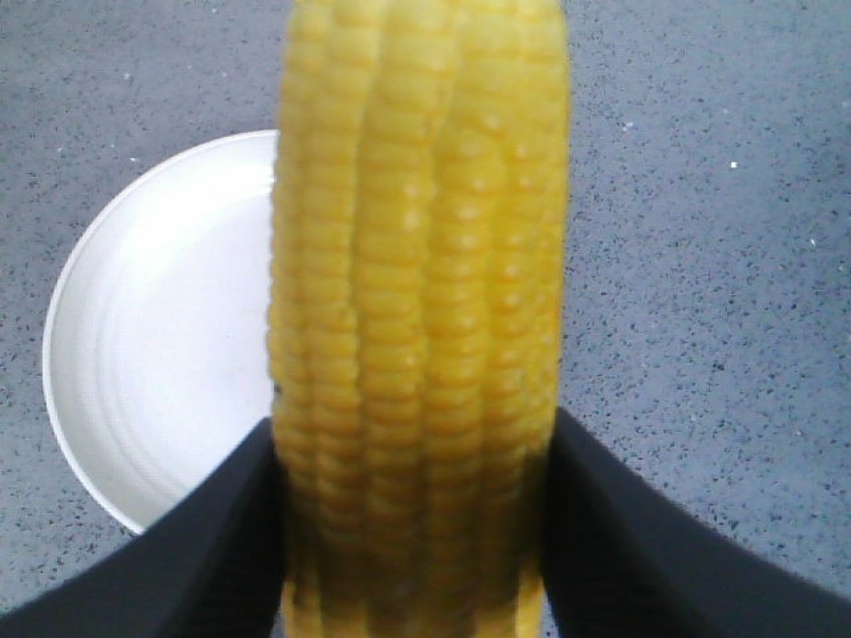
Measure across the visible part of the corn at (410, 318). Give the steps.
Physical span ≈ 4.4 cm
Opposite edges: (268, 313), (559, 324)
Apparent span = √((559 − 268)² + (324 − 313)²) = 291 px
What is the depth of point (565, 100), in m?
0.093
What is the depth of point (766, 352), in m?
0.317
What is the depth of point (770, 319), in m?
0.322
